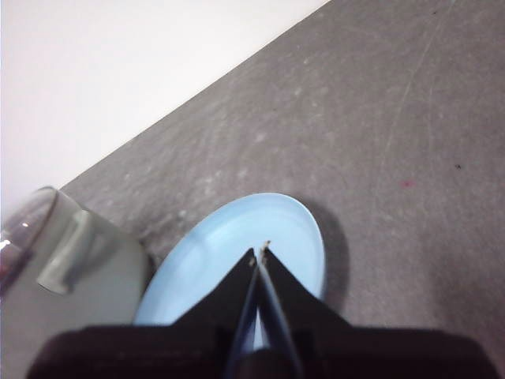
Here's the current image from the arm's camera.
What's the range from the camera to the blue plate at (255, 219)? Reply in plain English. -> Seen from the camera, the blue plate lies at a depth of 35.5 centimeters.
How far sideways must you move the gripper to be aligned with the blue plate? Reply in plain English. -> For the fingers to line up with the blue plate, the hand should shift 0.3 centimeters left.
